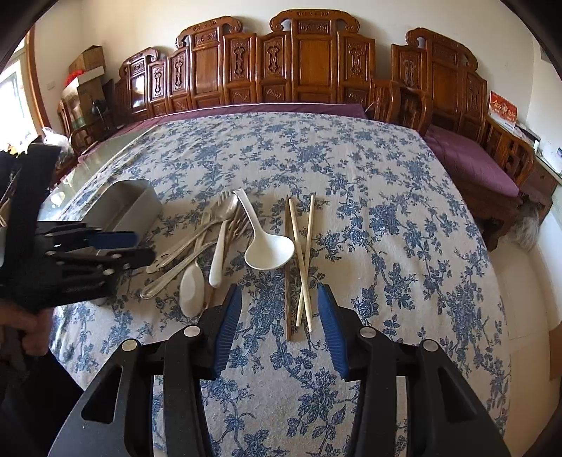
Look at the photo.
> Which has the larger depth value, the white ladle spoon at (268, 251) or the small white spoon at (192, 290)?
The white ladle spoon
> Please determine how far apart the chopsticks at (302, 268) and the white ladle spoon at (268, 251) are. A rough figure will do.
4 centimetres
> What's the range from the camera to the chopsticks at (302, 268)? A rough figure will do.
23 centimetres
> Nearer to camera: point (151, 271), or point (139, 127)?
Point (151, 271)
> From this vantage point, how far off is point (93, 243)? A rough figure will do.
16 centimetres
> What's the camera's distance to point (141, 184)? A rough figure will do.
31 centimetres
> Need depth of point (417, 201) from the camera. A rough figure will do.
31 centimetres
